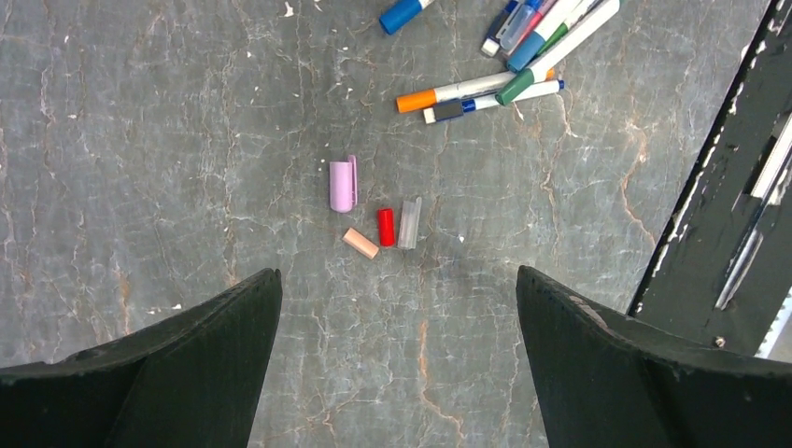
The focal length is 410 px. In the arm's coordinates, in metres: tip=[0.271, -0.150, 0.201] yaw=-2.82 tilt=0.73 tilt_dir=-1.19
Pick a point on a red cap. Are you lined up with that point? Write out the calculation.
Red cap: pixel (383, 214)
Spot straight below the gripper: (410, 213)
Gap right in the picture ≈ -0.022 m
Gap up in the picture ≈ 0.000 m
Picture right, in the arm's axes = (cos(yaw), sin(yaw)) = (cos(-2.82), sin(-2.82)) = (-0.949, -0.316)
Picture up, in the arm's axes = (-sin(yaw), cos(yaw)) = (0.316, -0.949)
Move = gap right × picture right + gap up × picture up = -0.022 × (-0.949, -0.316) + 0.000 × (0.316, -0.949) = (0.021, 0.007) m
Target = tip + move = (0.271, -0.150) + (0.021, 0.007) = (0.292, -0.143) m
Distance to move = √(0.021² + 0.007²) = 0.022 m
Lined up (within 0.02 m)? 0.022 ≥ 0.02, so no
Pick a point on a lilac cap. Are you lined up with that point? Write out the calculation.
Lilac cap: pixel (342, 168)
Spot straight below the gripper: (410, 213)
Gap right in the picture ≈ -0.053 m
Gap up in the picture ≈ 0.038 m
Picture right, in the arm's axes = (cos(yaw), sin(yaw)) = (cos(-2.82), sin(-2.82)) = (-0.949, -0.316)
Picture up, in the arm's axes = (-sin(yaw), cos(yaw)) = (0.316, -0.949)
Move = gap right × picture right + gap up × picture up = -0.053 × (-0.949, -0.316) + 0.038 × (0.316, -0.949) = (0.062, -0.019) m
Target = tip + move = (0.271, -0.150) + (0.062, -0.019) = (0.333, -0.169) m
Distance to move = √(0.062² + (-0.019)²) = 0.065 m
Lined up (within 0.02 m)? 0.065 ≥ 0.02, so no
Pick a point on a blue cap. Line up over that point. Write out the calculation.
Blue cap: pixel (531, 44)
Spot straight below the gripper: (410, 213)
Gap right in the picture ≈ 0.090 m
Gap up in the picture ≈ 0.128 m
Picture right, in the arm's axes = (cos(yaw), sin(yaw)) = (cos(-2.82), sin(-2.82)) = (-0.949, -0.316)
Picture up, in the arm's axes = (-sin(yaw), cos(yaw)) = (0.316, -0.949)
Move = gap right × picture right + gap up × picture up = 0.090 × (-0.949, -0.316) + 0.128 × (0.316, -0.949) = (-0.045, -0.150) m
Target = tip + move = (0.271, -0.150) + (-0.045, -0.150) = (0.226, -0.300) m
Distance to move = √((-0.045)² + (-0.150)²) = 0.157 m
Lined up before the move (within 0.02 m)? 0.157 ≥ 0.02, so no
